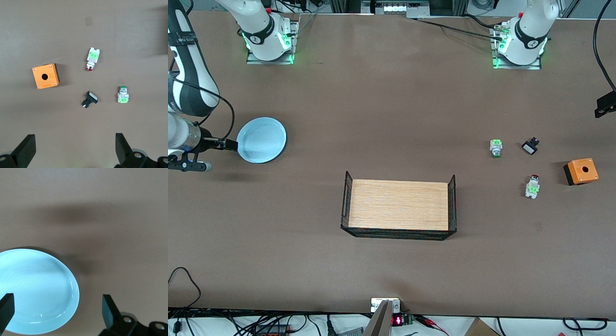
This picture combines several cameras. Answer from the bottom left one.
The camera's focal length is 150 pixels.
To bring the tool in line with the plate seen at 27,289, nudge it left.
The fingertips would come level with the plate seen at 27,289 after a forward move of 0.12 m.
